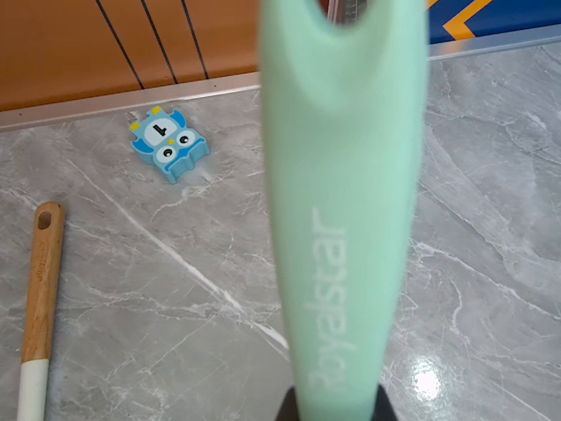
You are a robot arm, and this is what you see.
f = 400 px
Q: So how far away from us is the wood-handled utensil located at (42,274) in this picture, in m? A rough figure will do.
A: 0.36 meters.
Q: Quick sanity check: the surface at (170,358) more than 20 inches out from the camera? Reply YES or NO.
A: NO
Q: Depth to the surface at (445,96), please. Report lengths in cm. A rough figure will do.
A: Roughly 42 centimeters.
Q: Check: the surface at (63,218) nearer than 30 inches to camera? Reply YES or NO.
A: YES
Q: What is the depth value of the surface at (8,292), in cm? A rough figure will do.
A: 37 centimeters from the camera.
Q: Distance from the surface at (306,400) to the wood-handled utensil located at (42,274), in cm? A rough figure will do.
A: That's roughly 34 centimeters.
